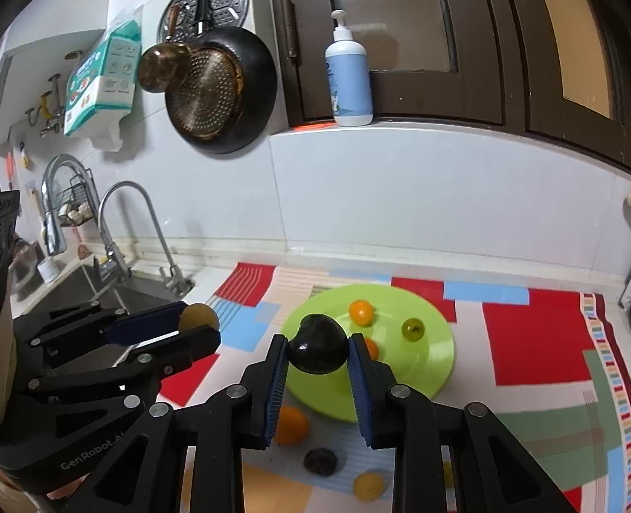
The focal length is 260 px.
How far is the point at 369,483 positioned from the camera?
0.15 metres

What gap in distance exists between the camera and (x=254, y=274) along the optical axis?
1.546 ft

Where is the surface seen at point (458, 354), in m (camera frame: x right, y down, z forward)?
(0.180, 0.120, 0.278)

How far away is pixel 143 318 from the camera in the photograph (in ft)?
0.42

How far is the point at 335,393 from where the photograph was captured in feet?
0.82

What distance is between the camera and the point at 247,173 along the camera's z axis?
41.8 cm

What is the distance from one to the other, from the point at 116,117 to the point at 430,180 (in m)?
0.59

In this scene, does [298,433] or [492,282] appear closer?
[298,433]

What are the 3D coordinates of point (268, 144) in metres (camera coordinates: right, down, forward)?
(-0.074, -0.175, 0.380)

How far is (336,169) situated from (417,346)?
0.27 metres

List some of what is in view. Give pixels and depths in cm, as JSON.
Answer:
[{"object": "yellow fruit", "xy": [369, 485], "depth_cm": 14.9}, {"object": "colourful patterned mat", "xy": [536, 340], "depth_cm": 25.7}, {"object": "green fruit", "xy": [413, 329], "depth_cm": 29.5}, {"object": "plate", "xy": [433, 362], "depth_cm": 26.1}, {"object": "soap bottle", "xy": [350, 74], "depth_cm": 29.5}, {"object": "pan", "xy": [220, 92], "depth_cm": 30.9}]

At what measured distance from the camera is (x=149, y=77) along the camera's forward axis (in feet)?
0.88

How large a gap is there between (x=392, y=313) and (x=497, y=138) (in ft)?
0.95

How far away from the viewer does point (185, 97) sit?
32.7cm

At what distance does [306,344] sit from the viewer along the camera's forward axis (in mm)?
108

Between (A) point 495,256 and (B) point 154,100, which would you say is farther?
(B) point 154,100

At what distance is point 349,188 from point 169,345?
0.33 meters

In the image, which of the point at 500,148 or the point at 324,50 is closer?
the point at 500,148
